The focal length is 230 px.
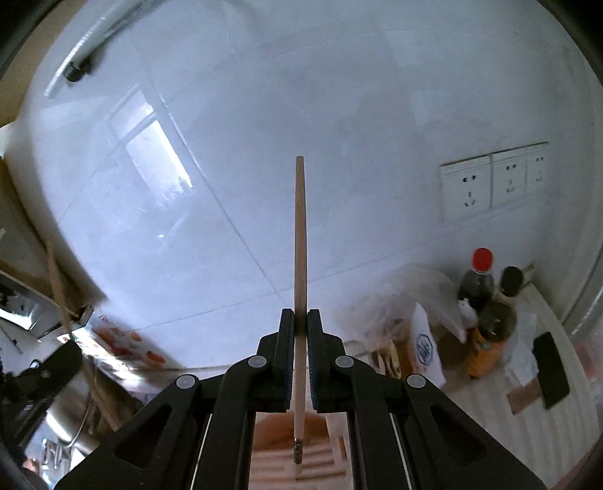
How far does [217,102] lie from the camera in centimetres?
18.4

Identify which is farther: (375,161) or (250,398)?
(375,161)

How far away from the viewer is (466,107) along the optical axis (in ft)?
0.576

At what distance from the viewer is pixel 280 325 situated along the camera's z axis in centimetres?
11.0

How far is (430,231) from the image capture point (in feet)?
0.920

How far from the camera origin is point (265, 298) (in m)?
0.351

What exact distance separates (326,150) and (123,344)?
686 mm

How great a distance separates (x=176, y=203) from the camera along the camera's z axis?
0.824 feet

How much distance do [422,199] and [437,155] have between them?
6.0cm

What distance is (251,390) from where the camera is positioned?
69 millimetres

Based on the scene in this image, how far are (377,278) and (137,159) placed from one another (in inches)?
14.24

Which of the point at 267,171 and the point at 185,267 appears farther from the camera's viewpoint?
the point at 185,267

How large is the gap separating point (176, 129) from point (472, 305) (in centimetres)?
43.6

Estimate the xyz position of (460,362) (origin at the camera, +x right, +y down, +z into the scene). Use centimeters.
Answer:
(23.4, 15.3, 25.4)

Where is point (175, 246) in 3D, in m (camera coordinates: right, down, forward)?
(-0.172, -0.014, 0.289)

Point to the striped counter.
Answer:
[509,434]

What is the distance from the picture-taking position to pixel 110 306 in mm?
377

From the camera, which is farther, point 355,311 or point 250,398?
point 355,311
